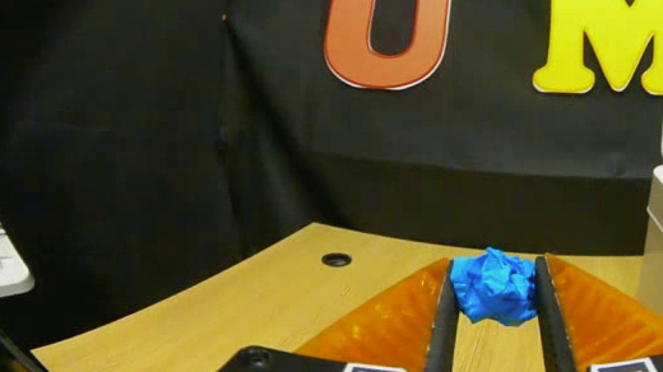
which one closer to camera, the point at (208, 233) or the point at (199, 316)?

the point at (199, 316)

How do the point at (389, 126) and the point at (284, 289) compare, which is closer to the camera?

the point at (284, 289)

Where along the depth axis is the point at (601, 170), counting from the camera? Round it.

56 cm

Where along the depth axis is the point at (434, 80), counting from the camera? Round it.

66 cm

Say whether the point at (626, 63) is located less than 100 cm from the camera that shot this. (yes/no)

yes

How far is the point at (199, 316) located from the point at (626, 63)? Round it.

78 cm

